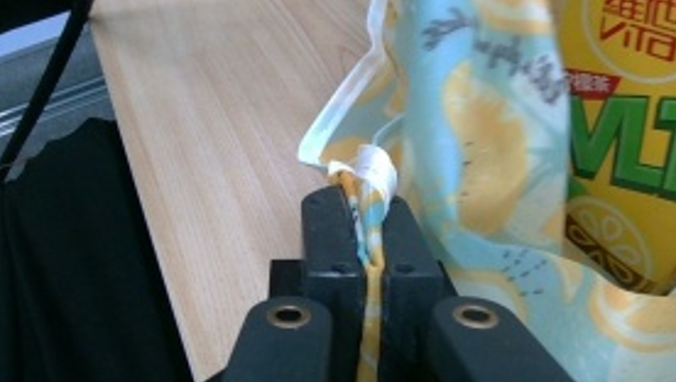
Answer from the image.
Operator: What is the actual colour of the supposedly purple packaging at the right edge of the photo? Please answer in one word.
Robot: Yellow
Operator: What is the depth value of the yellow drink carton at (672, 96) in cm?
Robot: 14.5 centimeters.
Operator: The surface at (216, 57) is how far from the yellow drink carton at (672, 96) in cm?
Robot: 23.3 centimeters.
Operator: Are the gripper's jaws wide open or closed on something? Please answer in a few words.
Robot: Closed on something
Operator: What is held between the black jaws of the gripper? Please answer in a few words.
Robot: Lemon-patterned fabric-like material
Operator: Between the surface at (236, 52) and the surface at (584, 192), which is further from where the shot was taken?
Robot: The surface at (236, 52).
